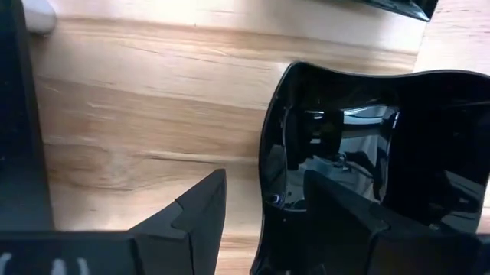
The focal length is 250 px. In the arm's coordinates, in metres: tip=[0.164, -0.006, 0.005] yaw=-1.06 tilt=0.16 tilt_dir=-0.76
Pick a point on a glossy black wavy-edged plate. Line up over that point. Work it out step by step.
Glossy black wavy-edged plate: pixel (360, 145)
Going straight down, the gripper lands at: (265, 175)
Gap right in the image ≈ 0.046 m
Gap up in the image ≈ 0.012 m
Image right, in the arm's axes = (cos(yaw), sin(yaw)) = (cos(-1.06), sin(-1.06)) = (0.489, -0.872)
Image up, in the arm's axes = (-sin(yaw), cos(yaw)) = (0.872, 0.489)
Move = gap right · image right + gap up · image up = 0.046 · (0.489, -0.872) + 0.012 · (0.872, 0.489) = (0.033, -0.034) m
Goal = tip + move = (0.164, -0.006) + (0.033, -0.034) = (0.197, -0.040) m
Distance to move = √(0.033² + (-0.034)²) = 0.047 m
Lined up before moving (within 0.02 m)? 0.047 ≥ 0.02, so no
